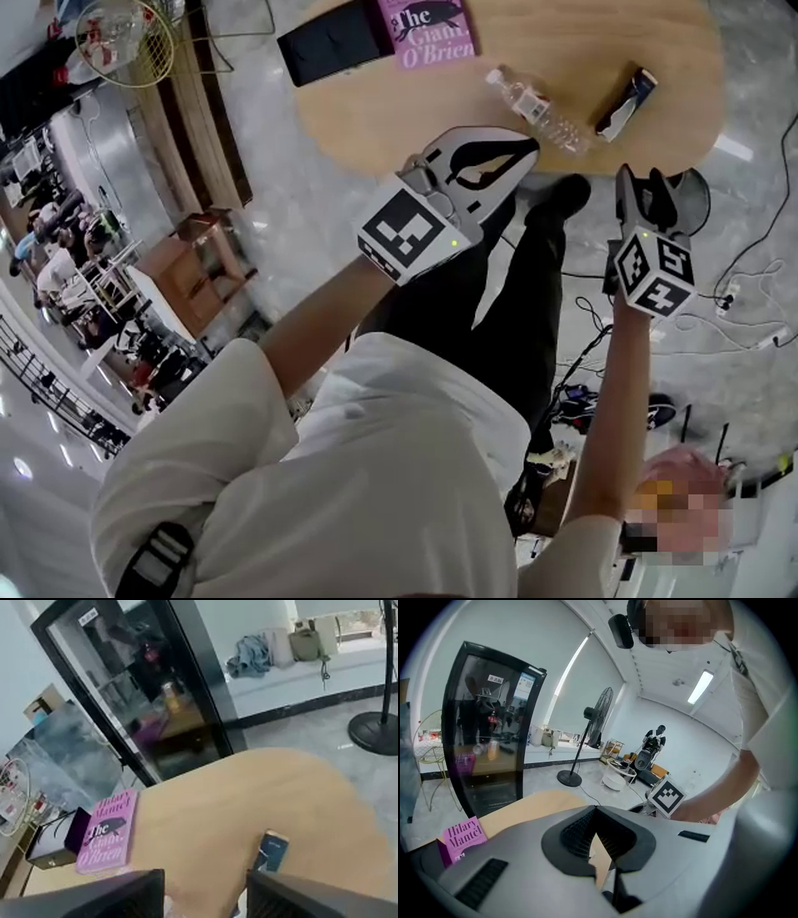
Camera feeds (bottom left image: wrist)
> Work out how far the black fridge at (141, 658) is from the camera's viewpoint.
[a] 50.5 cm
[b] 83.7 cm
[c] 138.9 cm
a
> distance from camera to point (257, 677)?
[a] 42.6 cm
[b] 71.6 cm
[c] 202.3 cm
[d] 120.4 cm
d
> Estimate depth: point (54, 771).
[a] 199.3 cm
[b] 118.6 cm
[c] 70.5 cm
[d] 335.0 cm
b
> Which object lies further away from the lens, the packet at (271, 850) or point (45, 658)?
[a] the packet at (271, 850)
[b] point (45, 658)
b
